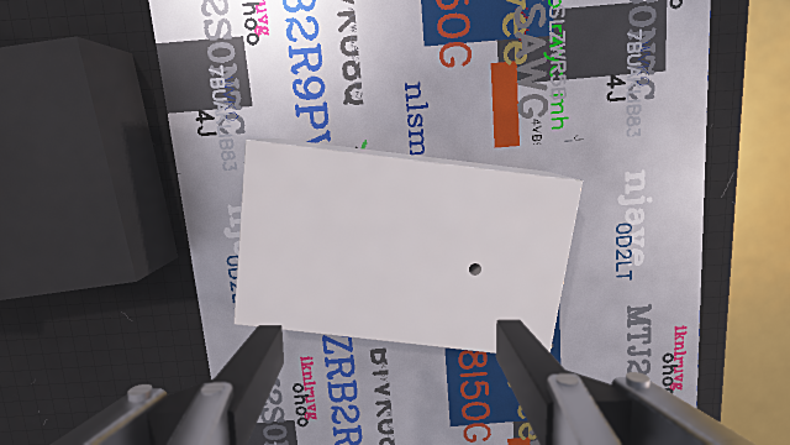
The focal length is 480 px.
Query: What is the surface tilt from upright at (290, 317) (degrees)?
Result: 90
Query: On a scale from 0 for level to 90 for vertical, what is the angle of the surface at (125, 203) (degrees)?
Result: 90
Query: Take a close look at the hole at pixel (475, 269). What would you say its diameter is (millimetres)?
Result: 7
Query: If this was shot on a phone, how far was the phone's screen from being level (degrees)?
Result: 11
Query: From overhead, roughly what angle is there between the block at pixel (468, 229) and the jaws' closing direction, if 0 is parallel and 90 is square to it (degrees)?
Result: 8
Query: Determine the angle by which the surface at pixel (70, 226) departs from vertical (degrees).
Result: 90
